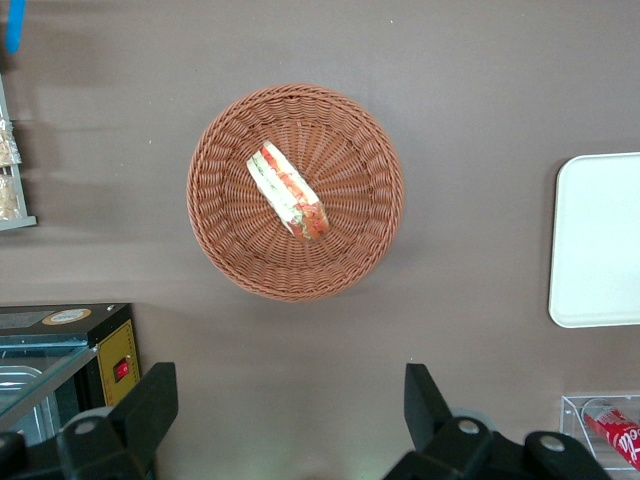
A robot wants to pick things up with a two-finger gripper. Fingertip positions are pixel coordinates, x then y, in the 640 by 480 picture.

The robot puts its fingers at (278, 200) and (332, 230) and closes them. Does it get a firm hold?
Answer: No

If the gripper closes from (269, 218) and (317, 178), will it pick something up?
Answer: Yes

